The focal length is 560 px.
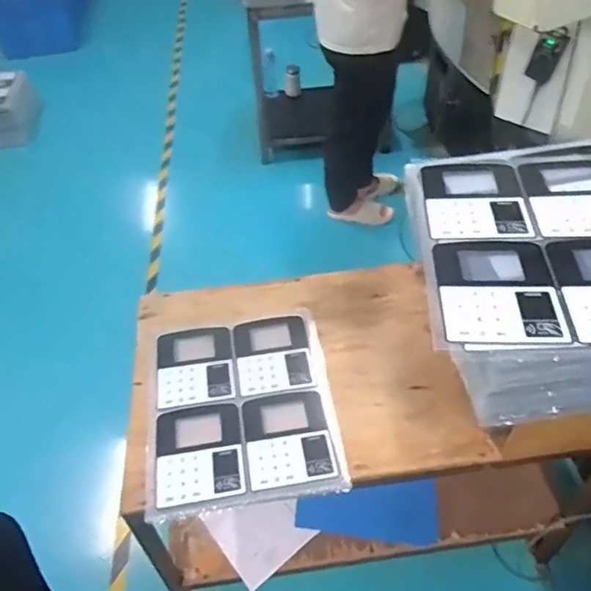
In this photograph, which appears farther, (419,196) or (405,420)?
(405,420)

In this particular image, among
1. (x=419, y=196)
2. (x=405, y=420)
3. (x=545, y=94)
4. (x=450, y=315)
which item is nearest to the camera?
(x=450, y=315)

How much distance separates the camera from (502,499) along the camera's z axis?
1.16 metres

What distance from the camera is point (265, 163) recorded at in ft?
7.98

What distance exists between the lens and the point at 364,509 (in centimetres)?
118.6

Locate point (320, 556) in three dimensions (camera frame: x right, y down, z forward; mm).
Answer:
(52, 550, 1174)

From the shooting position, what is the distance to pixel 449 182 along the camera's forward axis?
893 millimetres

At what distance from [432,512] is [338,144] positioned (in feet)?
4.25

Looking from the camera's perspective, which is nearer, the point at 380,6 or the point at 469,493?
the point at 469,493

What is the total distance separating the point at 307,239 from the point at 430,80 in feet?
3.21

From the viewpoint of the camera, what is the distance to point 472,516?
3.835ft

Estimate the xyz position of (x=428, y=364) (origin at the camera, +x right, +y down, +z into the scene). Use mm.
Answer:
(247, 128, 1034)

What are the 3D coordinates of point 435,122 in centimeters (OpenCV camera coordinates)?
(61.9, -76.5, 247.2)

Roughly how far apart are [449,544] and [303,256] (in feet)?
4.07

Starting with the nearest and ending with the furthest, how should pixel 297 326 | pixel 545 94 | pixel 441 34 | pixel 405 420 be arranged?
1. pixel 405 420
2. pixel 297 326
3. pixel 545 94
4. pixel 441 34

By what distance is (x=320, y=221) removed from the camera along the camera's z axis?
7.173 ft

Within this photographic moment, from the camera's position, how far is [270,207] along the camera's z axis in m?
2.28

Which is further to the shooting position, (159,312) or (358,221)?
(358,221)

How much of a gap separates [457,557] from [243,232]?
4.585ft

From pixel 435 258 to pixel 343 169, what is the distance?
52.79 inches

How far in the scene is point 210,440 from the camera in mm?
970

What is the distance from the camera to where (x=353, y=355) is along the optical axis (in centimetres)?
107.2

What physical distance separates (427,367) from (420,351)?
1.38 inches
